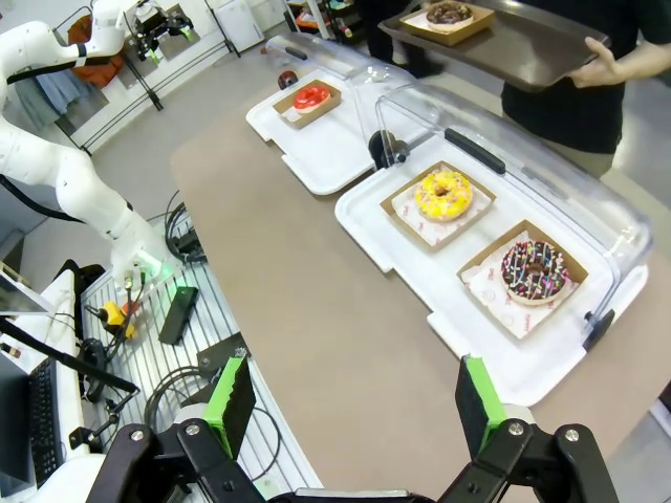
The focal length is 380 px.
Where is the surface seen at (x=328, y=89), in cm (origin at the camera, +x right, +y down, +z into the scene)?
(-1.9, -42.2, 88.1)

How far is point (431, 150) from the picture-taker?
2.190ft

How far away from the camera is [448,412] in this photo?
0.438 metres

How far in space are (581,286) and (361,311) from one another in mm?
320

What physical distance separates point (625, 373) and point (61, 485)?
0.691 m

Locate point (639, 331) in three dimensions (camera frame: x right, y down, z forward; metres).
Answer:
(0.416, 0.100, 0.395)

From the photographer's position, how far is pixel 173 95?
3.552 metres

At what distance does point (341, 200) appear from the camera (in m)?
0.654

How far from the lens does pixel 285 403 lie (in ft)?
1.679

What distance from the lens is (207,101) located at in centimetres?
312.5

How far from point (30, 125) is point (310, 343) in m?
4.016

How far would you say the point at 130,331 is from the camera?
88.0 cm

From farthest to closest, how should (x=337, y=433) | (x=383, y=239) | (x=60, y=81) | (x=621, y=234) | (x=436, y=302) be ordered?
(x=60, y=81) > (x=383, y=239) > (x=436, y=302) > (x=337, y=433) > (x=621, y=234)

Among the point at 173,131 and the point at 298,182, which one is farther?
the point at 173,131

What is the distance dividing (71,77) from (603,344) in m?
4.297

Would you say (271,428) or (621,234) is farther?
(271,428)

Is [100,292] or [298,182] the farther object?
[100,292]

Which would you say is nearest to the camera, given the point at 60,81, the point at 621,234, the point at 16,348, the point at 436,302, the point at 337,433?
the point at 621,234

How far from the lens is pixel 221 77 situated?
10.974 feet

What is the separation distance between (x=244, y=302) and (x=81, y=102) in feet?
12.955

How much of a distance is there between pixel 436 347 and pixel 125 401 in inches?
25.81

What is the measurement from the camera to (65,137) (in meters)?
3.210

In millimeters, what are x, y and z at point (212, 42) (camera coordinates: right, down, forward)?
(-1333, -2332, 3469)
